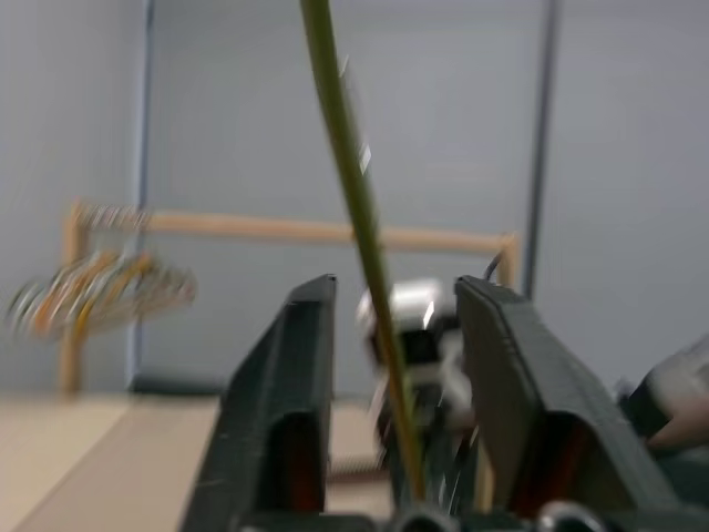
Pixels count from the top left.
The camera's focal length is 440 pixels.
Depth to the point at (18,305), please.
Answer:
roughly 62.4 centimeters
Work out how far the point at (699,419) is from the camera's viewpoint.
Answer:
roughly 34.2 centimeters
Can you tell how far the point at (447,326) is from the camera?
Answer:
roughly 24.9 centimeters
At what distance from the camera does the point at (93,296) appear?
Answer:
roughly 65.2 centimeters
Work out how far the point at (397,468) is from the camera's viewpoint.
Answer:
roughly 22.6 centimeters
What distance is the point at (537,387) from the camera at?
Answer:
roughly 6.3 centimeters
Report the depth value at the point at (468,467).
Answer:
roughly 22.5 centimeters
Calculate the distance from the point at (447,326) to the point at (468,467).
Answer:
roughly 7.4 centimeters
